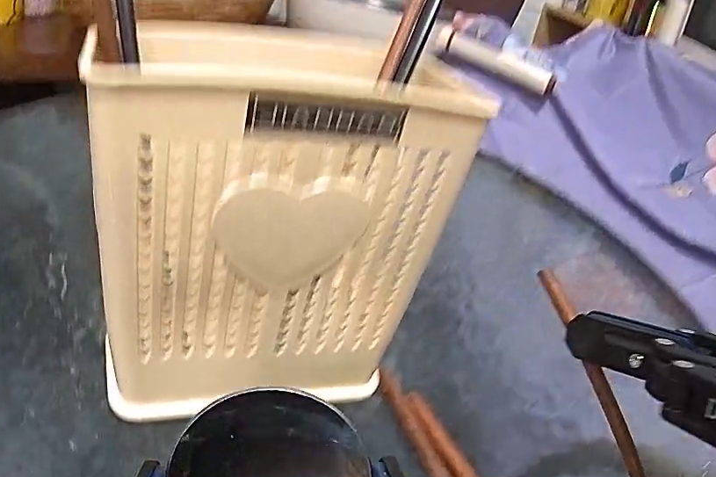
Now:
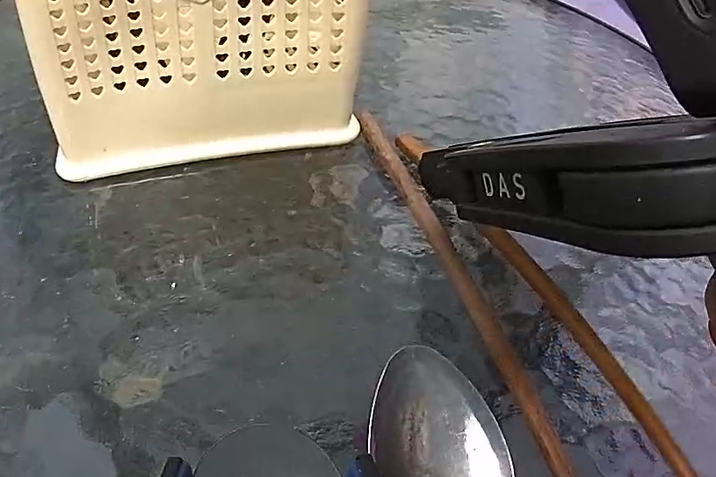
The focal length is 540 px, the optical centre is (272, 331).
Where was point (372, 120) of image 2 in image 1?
[394, 378]
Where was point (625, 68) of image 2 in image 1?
[594, 268]
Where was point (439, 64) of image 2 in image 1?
[437, 286]
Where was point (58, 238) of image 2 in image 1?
out of view
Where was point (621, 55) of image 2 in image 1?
[591, 251]
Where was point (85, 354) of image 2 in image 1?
out of view
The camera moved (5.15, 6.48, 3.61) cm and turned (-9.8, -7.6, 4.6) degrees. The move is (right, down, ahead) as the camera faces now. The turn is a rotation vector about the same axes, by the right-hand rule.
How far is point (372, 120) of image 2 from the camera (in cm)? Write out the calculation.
Same point in image 1: (394, 378)
Lens distortion: too large to triangulate
Depth by eye ≈ 23.5 cm
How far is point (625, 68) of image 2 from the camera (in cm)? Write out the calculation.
Same point in image 1: (594, 268)
Lens distortion: too large to triangulate
Depth by eye ≈ 33.6 cm
